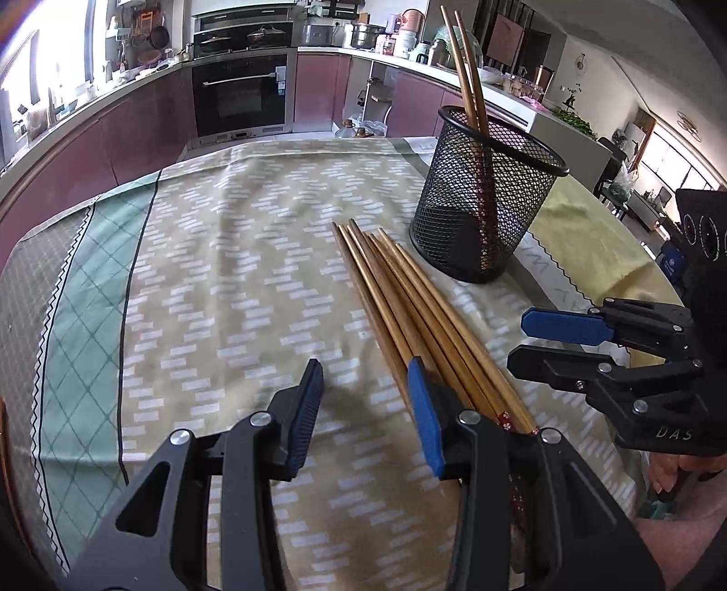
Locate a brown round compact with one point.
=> I can't find the brown round compact in this picture.
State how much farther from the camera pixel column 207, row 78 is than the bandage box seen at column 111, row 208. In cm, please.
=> I don't see the bandage box anywhere in the frame.
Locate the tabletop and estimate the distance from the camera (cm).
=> column 218, row 272, 15.6cm
